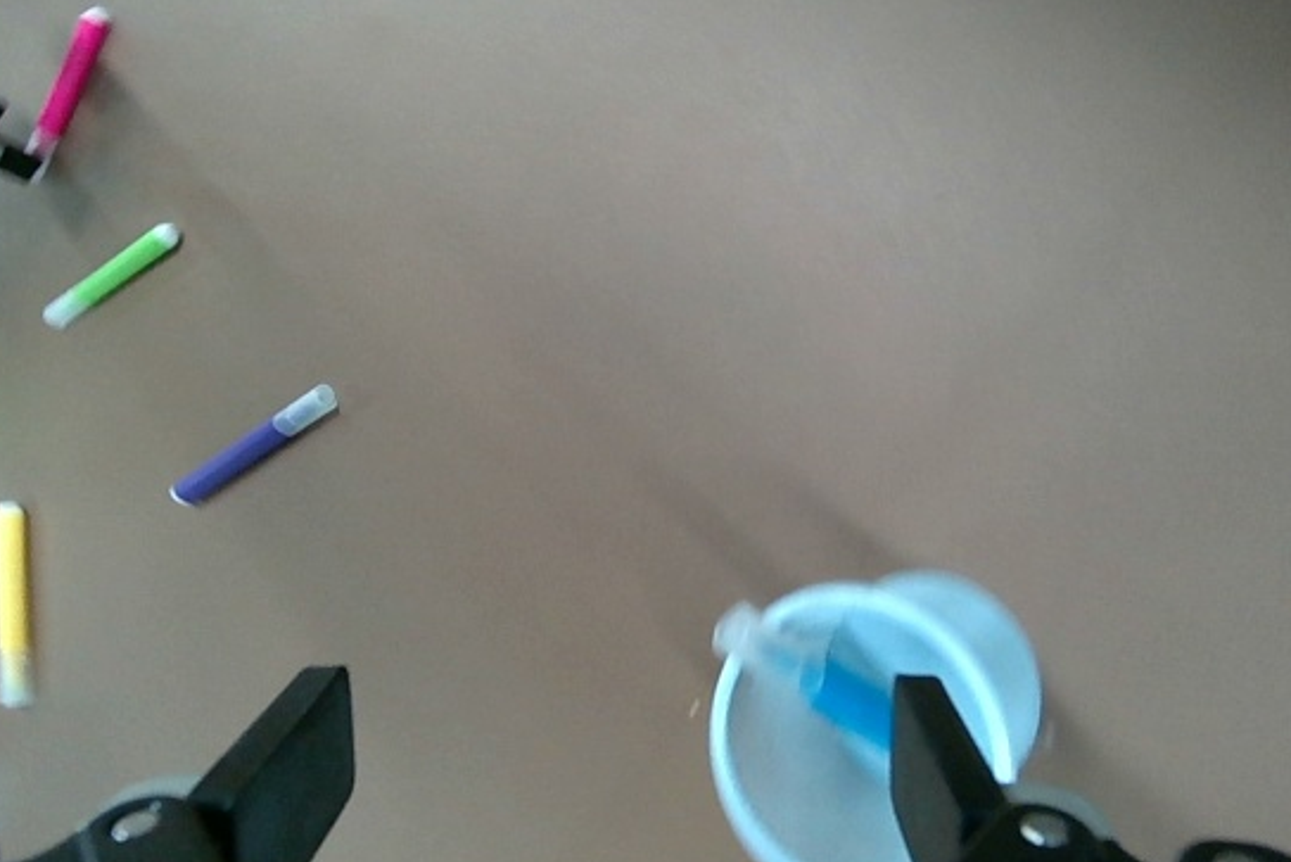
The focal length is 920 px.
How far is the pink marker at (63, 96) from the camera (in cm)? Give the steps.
Actual span ≈ 11.7 cm
Opposite edges: (39, 155), (101, 8)
Apparent span = √((101 − 39)² + (155 − 8)²) = 160 px
Distance from the camera = focal length × actual span / apparent span = 920 × 11.7 / 160 = 67.3 cm
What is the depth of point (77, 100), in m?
0.669
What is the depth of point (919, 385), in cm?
35.9
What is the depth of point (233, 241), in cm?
56.5
